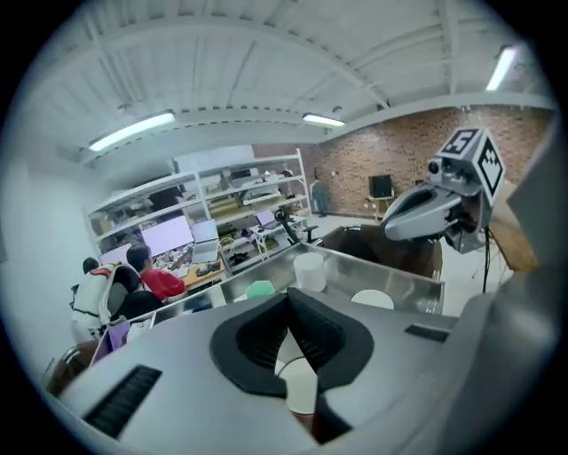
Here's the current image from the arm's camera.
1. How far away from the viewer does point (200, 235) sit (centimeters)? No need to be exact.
138 centimeters
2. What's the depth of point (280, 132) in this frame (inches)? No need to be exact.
110 inches
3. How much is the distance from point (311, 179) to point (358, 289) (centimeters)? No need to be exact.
490 centimeters
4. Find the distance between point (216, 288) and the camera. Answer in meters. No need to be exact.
0.34 meters
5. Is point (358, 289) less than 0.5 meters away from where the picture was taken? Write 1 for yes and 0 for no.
1
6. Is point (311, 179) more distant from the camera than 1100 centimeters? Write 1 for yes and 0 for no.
0
